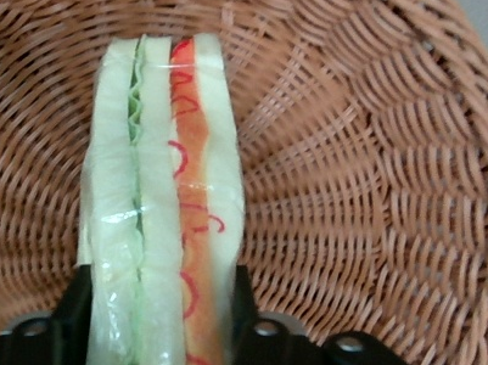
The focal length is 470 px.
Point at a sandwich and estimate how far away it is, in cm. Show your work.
Position in the image: (167, 206)
Edge pixels: (79, 228), (244, 228)
Size in the image = 244 - 79 = 165 px
Real size ≈ 5.3 cm
Depth = focal length × real size / size in the image = 470 × 5.3 / 165 = 15.1 cm
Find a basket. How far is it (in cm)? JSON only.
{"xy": [355, 83], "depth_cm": 20.8}
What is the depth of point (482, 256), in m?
0.189
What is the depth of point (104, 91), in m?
0.169
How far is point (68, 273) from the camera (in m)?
0.228
